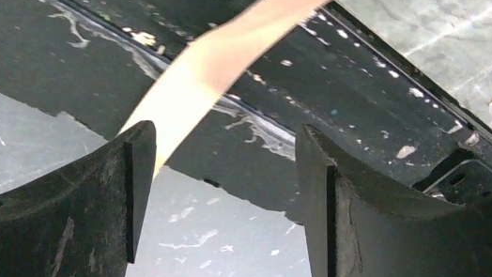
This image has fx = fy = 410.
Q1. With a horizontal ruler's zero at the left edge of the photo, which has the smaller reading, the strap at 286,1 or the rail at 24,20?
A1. The rail

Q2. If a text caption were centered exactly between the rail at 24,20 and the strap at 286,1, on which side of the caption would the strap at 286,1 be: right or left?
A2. Right

